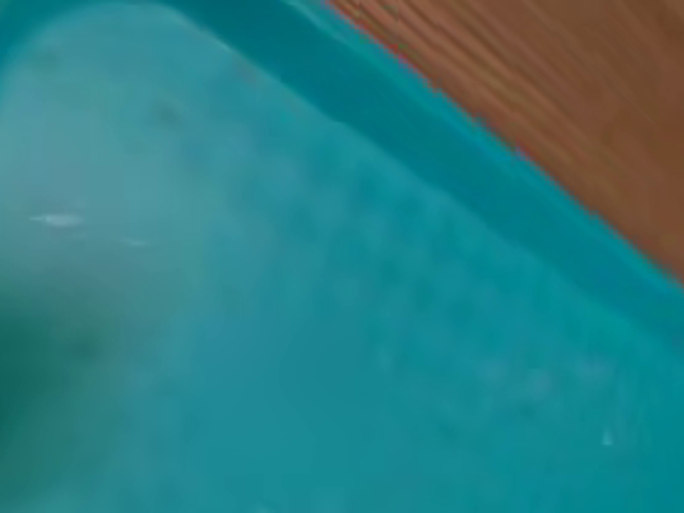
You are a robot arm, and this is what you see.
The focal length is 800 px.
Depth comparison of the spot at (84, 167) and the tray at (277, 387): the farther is the tray at (277, 387).
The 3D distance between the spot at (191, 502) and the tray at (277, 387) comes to 3.8 cm.
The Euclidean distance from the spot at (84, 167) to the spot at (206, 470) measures 8.4 cm.
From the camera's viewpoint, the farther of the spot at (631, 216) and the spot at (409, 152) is the spot at (631, 216).
